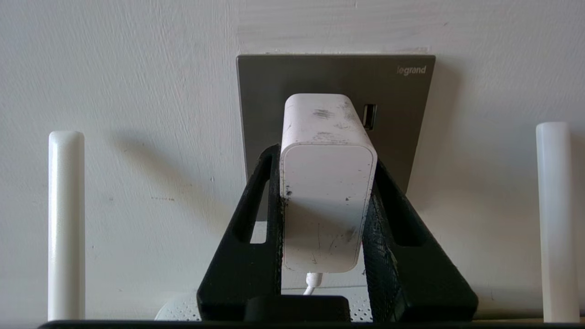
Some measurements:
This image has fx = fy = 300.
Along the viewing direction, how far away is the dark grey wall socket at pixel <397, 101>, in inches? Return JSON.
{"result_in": 5}

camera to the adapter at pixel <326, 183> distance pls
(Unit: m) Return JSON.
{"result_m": 0.10}

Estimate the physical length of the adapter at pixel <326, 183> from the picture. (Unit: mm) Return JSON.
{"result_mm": 74}

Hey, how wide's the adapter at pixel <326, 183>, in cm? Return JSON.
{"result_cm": 3}

